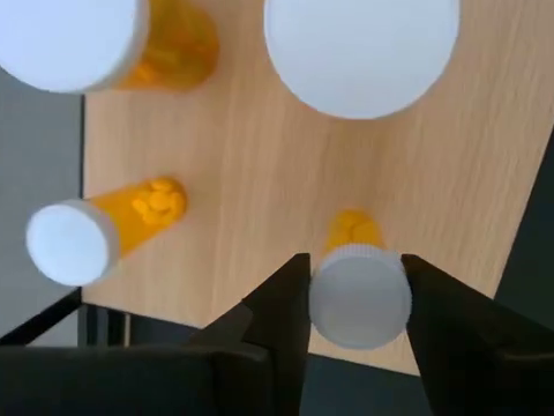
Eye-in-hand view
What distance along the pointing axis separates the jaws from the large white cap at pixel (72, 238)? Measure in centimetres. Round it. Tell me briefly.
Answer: 1cm forward.
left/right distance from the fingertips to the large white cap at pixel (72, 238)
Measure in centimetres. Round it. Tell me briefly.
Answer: Probably 9cm to the left.
